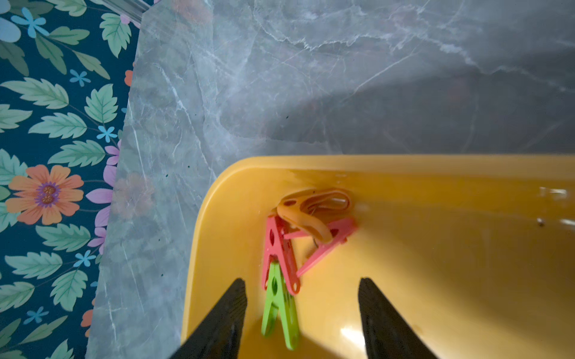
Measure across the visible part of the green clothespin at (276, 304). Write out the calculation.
Physical size ≈ 2.3 cm
Edges: (265, 303), (295, 306)
Size in pixels = √((295 - 265)² + (306 - 303)²) = 30 px
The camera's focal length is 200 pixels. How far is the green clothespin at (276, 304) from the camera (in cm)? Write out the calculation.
Distance = focal length · physical size / size in pixels = 200 · 2.3 / 30 = 15.3 cm
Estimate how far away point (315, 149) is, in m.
0.162
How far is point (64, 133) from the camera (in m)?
0.382
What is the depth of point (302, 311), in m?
0.152
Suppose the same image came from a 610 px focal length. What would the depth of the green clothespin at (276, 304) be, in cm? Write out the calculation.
Distance = focal length · physical size / size in pixels = 610 · 2.3 / 30 = 46.8 cm
